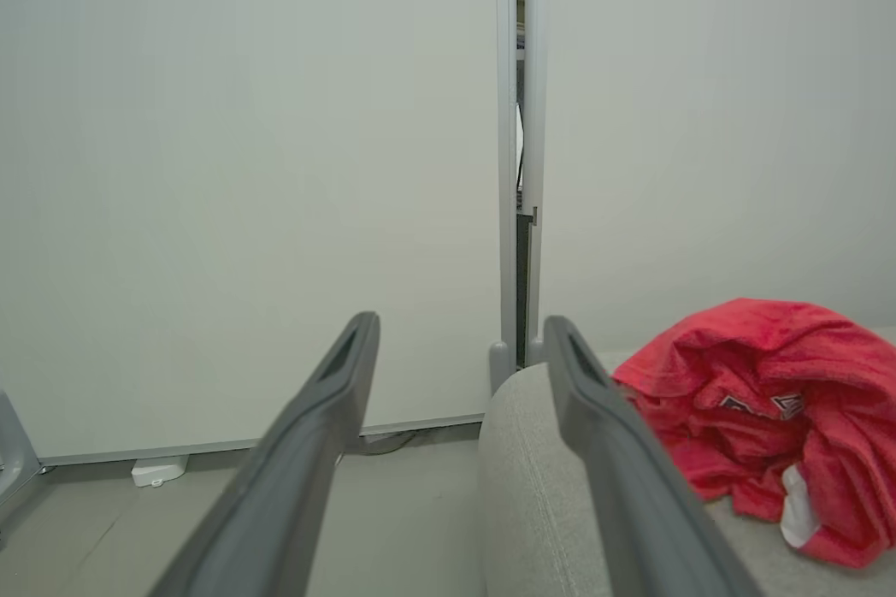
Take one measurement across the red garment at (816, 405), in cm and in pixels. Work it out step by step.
Physical size ≈ 13.6 cm
Edge pixels: (729, 493), (883, 339)
Size in the image = √((883 − 729)² + (493 − 339)²) = 218 px
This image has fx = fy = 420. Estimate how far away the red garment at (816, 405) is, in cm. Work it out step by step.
Depth = focal length × physical size / size in the image = 420 × 13.6 / 218 = 26.2 cm
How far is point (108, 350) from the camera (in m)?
0.739
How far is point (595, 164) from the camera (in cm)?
71.5
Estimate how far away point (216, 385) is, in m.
0.788
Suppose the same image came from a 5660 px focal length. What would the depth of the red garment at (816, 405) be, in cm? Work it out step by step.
Depth = focal length × physical size / size in the image = 5660 × 13.6 / 218 = 353.1 cm
